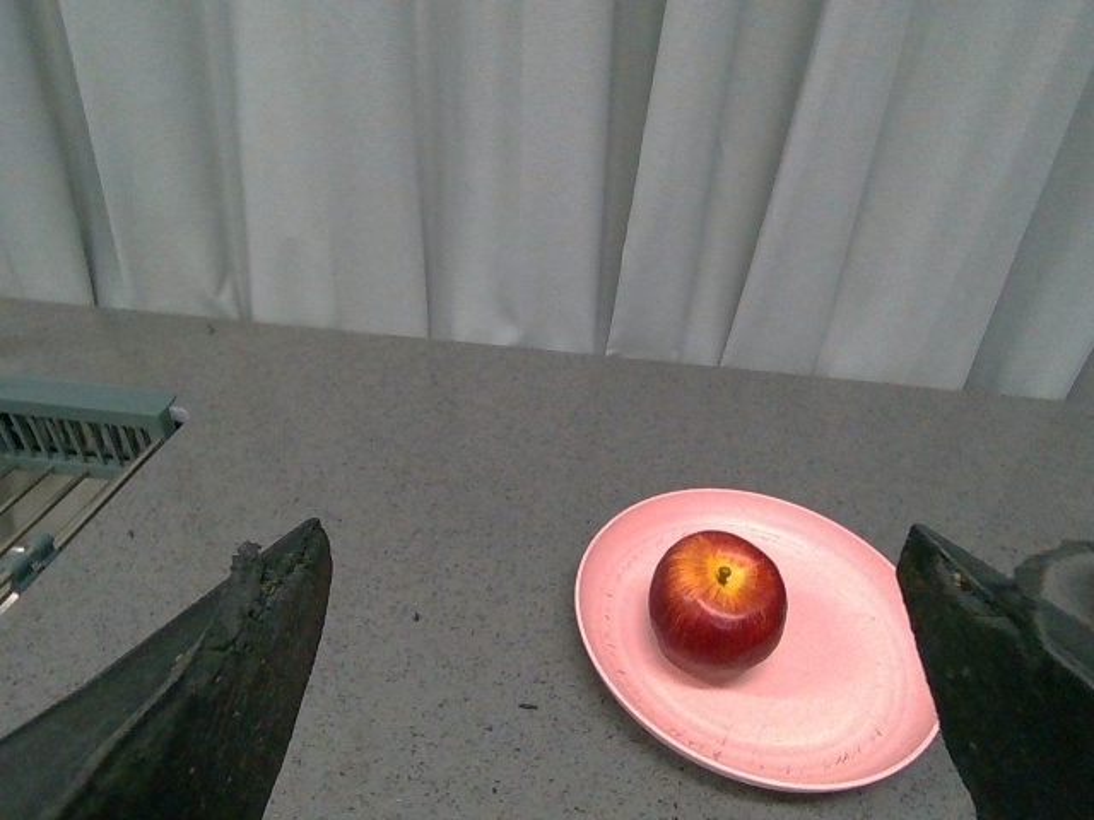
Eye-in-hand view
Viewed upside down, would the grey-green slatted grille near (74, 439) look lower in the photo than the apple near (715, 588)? Yes.
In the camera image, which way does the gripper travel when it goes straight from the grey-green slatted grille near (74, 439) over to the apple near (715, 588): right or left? Right.
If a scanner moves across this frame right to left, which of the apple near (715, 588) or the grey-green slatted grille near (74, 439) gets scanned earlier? The apple.
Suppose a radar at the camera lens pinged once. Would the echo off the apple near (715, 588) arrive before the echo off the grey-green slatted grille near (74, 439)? Yes.
